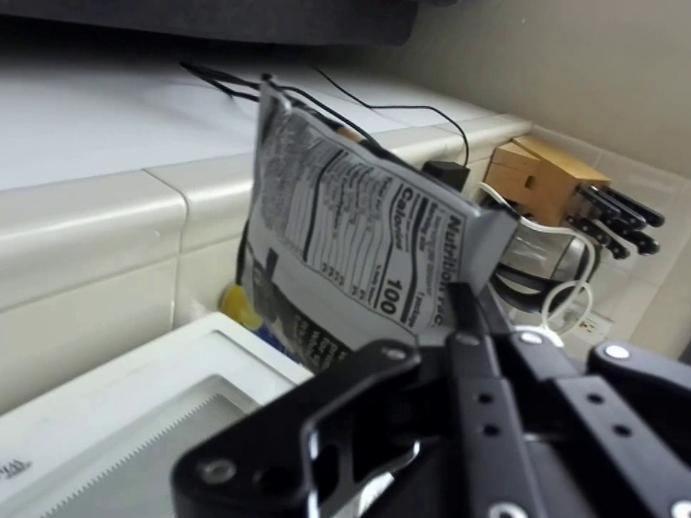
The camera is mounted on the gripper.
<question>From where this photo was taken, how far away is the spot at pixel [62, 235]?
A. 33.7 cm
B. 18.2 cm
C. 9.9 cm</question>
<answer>A</answer>
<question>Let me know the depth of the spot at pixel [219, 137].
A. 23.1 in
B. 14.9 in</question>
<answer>A</answer>
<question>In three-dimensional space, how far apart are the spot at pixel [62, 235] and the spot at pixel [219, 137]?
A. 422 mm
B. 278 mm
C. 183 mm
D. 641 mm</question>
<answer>B</answer>
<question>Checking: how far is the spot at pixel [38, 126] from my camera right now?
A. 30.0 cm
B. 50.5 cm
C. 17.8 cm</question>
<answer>B</answer>
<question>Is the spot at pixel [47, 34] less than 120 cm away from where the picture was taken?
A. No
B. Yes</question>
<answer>B</answer>
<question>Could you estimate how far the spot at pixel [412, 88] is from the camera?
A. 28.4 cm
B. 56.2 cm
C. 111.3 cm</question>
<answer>C</answer>
